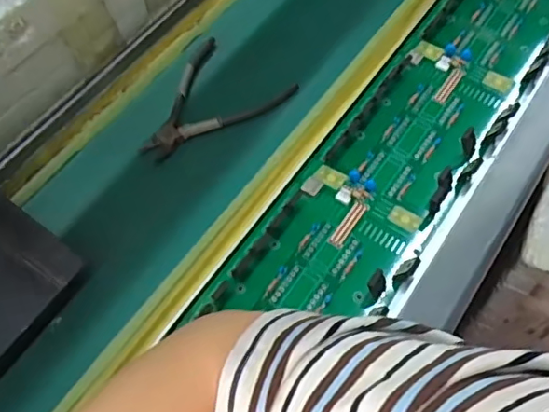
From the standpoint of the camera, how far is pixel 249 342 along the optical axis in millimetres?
271

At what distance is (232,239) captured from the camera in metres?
0.448

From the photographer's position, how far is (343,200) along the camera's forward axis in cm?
46.4

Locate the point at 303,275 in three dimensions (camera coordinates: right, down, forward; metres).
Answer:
(0.023, 0.055, 0.434)

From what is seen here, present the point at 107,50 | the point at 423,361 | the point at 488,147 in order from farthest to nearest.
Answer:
1. the point at 107,50
2. the point at 488,147
3. the point at 423,361

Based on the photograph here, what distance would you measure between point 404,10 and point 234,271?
319 mm

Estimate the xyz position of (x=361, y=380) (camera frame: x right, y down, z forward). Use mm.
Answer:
(36, 73, 229)

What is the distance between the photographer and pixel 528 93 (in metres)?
0.506

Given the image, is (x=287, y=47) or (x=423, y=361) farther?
(x=287, y=47)

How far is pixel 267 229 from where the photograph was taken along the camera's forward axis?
0.452m

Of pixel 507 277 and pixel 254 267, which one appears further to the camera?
pixel 507 277

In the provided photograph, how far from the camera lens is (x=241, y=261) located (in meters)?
0.438

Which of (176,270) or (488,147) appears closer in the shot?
(176,270)

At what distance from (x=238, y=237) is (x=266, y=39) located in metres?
0.229

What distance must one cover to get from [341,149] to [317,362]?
0.883 feet

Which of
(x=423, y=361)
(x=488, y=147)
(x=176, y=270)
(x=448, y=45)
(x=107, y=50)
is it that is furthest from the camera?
(x=107, y=50)

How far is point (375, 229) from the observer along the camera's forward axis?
452 mm

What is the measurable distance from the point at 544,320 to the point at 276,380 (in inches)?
23.94

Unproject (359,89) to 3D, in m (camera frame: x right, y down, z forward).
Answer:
(0.080, -0.109, 0.519)

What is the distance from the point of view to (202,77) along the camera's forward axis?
53.5 centimetres

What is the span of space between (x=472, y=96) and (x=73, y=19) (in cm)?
41.6

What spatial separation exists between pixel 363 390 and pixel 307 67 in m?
0.384

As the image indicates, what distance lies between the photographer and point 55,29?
57.4 cm
